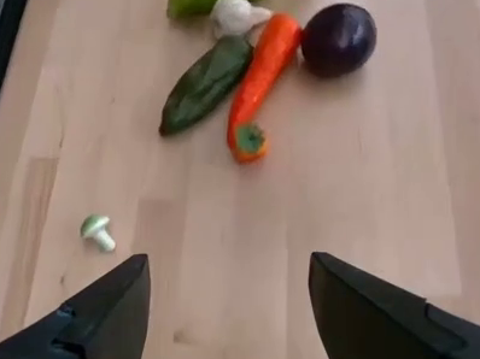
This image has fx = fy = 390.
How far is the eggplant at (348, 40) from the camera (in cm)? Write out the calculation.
True size ≈ 6.7 cm
Edges: (302, 40), (375, 40)
Apparent size = 375 − 302 = 73 px
Distance = focal length × true size / apparent size = 390 × 6.7 / 73 = 35.8 cm
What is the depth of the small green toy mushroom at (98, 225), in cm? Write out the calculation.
True size ≈ 2.9 cm
Edges: (98, 215), (98, 245)
Apparent size = 245 − 215 = 30 px
Distance = focal length × true size / apparent size = 390 × 2.9 / 30 = 37.7 cm
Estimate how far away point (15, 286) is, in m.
0.376
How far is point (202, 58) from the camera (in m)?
0.398
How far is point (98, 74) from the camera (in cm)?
44.7
